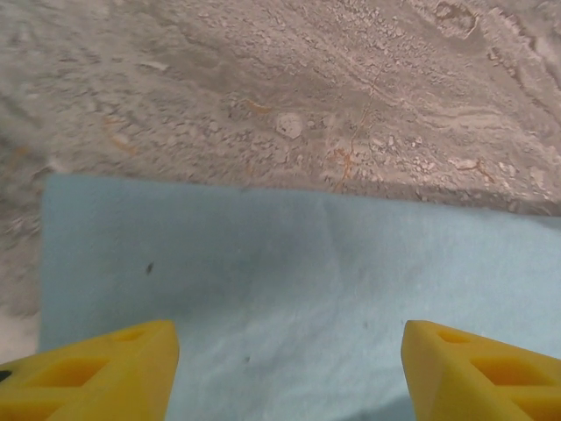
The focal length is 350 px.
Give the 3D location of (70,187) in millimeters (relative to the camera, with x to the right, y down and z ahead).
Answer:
(-73, -8, 115)

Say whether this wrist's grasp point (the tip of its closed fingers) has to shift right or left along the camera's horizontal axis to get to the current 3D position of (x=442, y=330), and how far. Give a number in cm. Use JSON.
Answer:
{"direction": "right", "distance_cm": 3.7}

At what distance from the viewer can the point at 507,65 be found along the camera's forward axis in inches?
6.28

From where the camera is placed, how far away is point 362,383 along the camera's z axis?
5.54 inches

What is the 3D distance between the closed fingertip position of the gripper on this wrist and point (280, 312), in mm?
40

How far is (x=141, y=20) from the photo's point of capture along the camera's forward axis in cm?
12.1

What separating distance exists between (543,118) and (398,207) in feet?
0.297

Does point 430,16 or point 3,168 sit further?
point 430,16

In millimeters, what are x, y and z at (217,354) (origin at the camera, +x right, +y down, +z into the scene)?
(-25, 53, 127)

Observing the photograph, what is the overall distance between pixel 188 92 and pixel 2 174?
0.066 meters

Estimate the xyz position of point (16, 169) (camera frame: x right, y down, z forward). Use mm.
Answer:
(-88, -14, 112)

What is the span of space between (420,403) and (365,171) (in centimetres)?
8.7

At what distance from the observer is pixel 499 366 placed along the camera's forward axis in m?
0.070

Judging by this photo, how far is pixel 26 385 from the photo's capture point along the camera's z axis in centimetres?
6.1

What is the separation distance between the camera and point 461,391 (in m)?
0.064

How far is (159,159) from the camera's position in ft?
0.402

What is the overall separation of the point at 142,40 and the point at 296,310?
11.4 cm

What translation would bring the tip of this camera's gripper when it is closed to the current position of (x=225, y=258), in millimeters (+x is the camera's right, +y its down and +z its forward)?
(-23, -18, 35)

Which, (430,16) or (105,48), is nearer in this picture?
(105,48)

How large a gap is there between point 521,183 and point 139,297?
17.3cm

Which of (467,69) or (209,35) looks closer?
(209,35)

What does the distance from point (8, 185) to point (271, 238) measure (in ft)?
0.294

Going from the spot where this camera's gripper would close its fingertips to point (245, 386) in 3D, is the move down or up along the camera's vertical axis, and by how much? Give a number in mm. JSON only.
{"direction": "down", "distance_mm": 31}

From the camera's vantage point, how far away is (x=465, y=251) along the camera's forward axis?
15.3 centimetres

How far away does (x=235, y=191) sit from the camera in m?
0.129

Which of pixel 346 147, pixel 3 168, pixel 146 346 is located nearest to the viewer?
pixel 146 346

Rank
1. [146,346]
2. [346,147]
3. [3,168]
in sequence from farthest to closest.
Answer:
1. [346,147]
2. [3,168]
3. [146,346]
